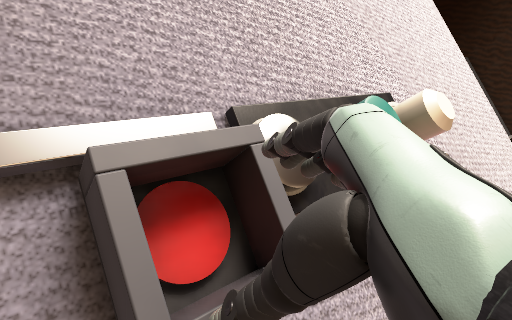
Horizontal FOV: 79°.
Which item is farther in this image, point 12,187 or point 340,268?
point 12,187

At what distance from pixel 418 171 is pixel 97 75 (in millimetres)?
303

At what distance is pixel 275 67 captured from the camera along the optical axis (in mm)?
449

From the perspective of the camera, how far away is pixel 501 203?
2.84 inches

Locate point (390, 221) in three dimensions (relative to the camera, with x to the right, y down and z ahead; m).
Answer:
(0.035, 0.016, 0.081)

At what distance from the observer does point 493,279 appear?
0.200 ft

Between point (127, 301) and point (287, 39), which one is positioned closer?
point (127, 301)

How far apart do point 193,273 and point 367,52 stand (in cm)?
55.0

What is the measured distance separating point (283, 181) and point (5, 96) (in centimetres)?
25.5

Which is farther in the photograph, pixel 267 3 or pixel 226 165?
pixel 267 3

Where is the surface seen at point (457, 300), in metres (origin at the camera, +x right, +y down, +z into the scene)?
(0.041, 0.028, 0.063)

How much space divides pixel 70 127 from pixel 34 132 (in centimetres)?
2.4

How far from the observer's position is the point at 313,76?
492 mm

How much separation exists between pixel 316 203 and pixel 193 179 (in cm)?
21.5

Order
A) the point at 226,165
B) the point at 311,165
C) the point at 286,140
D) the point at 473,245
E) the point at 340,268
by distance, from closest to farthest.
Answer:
the point at 473,245 < the point at 340,268 < the point at 286,140 < the point at 311,165 < the point at 226,165

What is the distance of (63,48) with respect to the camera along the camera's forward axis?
29.1 centimetres

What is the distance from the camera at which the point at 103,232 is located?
8.39 inches

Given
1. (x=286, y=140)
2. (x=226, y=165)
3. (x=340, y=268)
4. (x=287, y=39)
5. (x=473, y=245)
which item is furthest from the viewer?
(x=287, y=39)

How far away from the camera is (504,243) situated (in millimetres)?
65

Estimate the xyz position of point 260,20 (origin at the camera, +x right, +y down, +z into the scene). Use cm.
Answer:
(0.7, -21.2, 47.1)

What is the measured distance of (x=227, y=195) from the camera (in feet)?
1.049

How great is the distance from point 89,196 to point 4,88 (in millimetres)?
121

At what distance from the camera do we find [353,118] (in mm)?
121
